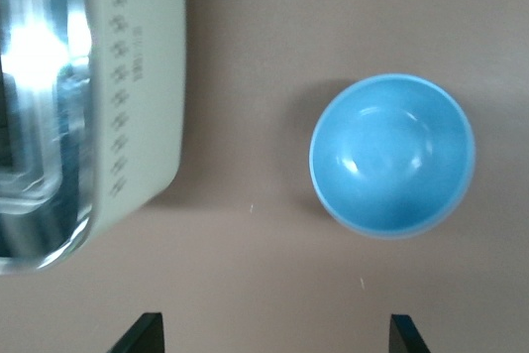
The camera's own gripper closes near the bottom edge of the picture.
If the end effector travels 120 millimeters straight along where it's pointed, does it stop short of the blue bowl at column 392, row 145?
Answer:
yes
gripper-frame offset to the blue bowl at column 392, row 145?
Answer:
right 9.4 centimeters; up 8.8 centimeters; forward 19.3 centimeters
